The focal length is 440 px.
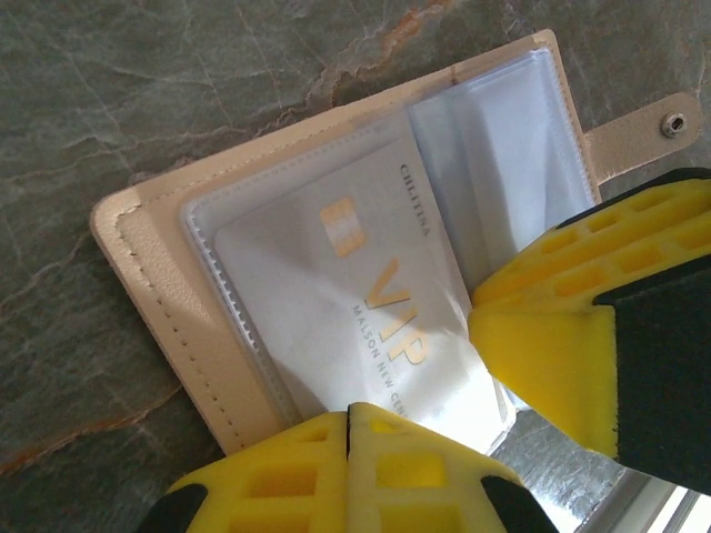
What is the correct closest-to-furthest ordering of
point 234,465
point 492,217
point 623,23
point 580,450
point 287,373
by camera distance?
point 234,465 → point 287,373 → point 492,217 → point 580,450 → point 623,23

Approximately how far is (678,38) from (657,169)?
9.0cm

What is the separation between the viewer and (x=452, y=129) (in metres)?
0.12

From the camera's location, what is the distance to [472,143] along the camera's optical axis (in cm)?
12.5

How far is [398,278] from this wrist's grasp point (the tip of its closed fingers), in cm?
3.5

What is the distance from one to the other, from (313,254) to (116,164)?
4.1 cm

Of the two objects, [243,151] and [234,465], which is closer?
[234,465]

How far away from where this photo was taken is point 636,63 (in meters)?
0.21

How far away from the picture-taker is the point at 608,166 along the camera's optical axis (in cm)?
18.5

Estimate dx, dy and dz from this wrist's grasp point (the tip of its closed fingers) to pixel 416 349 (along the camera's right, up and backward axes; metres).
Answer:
(0.015, 0.015, -0.013)

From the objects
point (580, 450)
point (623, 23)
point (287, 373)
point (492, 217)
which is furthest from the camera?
point (623, 23)

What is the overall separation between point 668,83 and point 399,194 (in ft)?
0.72

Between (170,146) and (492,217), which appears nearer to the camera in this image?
(170,146)

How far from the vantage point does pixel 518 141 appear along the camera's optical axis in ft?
0.45

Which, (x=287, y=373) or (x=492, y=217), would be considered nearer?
(x=287, y=373)

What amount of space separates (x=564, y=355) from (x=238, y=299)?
6.6cm

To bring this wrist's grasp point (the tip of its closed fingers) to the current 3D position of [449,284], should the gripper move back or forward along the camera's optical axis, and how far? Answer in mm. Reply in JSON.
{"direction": "forward", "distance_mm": 21}

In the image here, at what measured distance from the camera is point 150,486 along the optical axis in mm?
79

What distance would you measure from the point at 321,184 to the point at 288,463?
0.181 ft

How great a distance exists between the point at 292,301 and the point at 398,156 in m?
0.04

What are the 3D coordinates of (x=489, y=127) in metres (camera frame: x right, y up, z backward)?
(0.041, 0.042, -0.129)

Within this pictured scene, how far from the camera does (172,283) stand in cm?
7.8

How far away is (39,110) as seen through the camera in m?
0.07

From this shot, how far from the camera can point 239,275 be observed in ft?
0.27

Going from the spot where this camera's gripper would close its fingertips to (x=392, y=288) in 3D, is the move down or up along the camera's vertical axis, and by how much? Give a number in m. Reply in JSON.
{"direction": "up", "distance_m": 0.030}

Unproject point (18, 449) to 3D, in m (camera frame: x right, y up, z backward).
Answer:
(-0.053, -0.029, -0.069)

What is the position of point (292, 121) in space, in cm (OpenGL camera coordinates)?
(-1.3, 3.4, -10.1)
